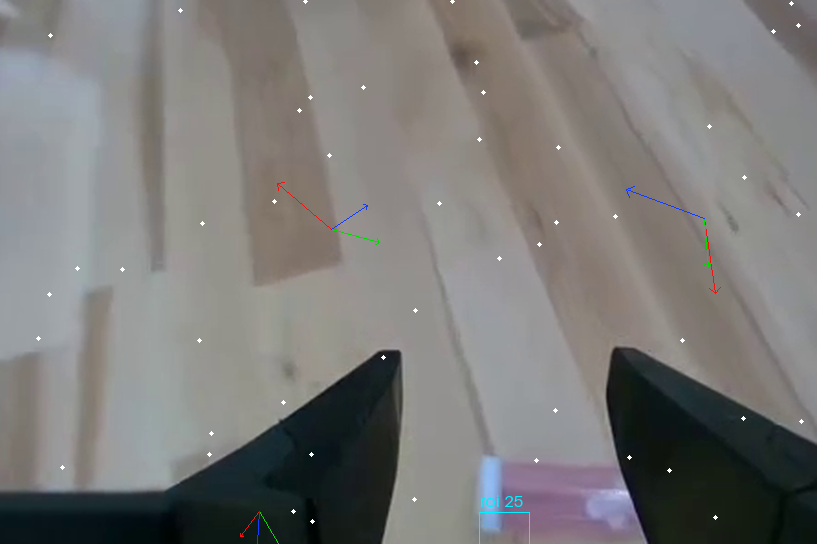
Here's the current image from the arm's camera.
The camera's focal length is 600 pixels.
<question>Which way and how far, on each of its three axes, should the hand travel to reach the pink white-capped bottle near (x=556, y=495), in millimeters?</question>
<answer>right 29 mm / down 101 mm / forward 84 mm</answer>
